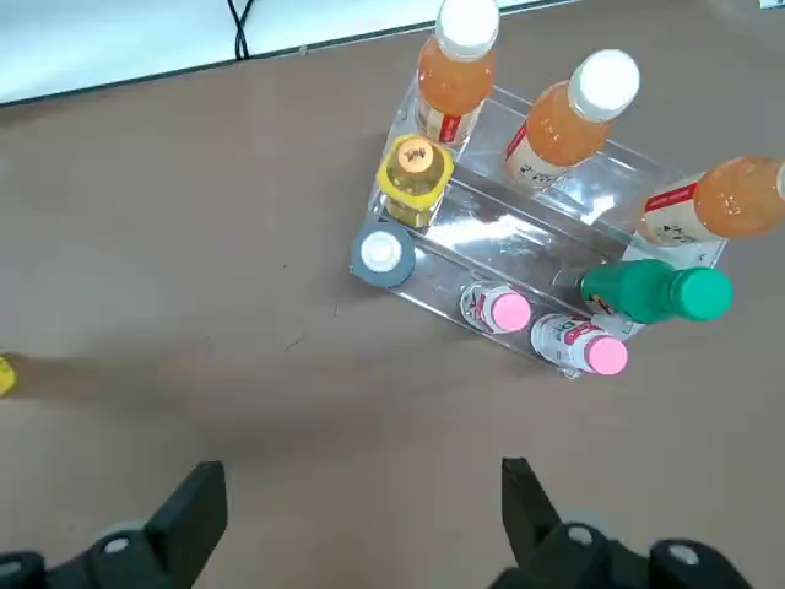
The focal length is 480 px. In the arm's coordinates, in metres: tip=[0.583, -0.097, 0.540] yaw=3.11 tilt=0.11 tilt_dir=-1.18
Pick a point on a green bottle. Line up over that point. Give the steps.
Green bottle: at (650, 291)
Where the gripper would land: (407, 330)
Error right in the picture ≈ 0.231 m
Error up in the picture ≈ 0.053 m
Picture right, in the arm's axes = (cos(yaw), sin(yaw)) = (cos(3.11), sin(3.11)) = (-1.000, 0.032)
Picture up, in the arm's axes = (-sin(yaw), cos(yaw)) = (-0.032, -1.000)
Move = error right * picture right + error up * picture up = 0.231 * (-1.000, 0.032) + 0.053 * (-0.032, -1.000) = (-0.233, -0.046) m
Target = tip + move = (0.583, -0.097) + (-0.233, -0.046) = (0.350, -0.143) m
Length of the move = sqrt((-0.233)^2 + (-0.046)^2) = 0.237 m
Lined up to begin with (within 0.02 m)? 0.237 >= 0.02, so no
